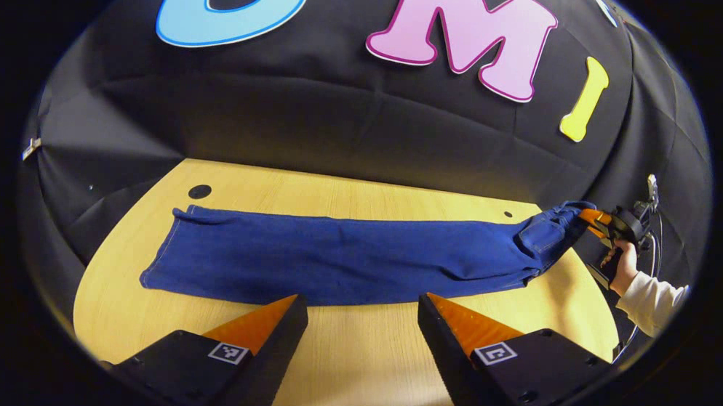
From this vantage point, how far off is the jeans at [343, 258]? No need to be exact. 14 inches
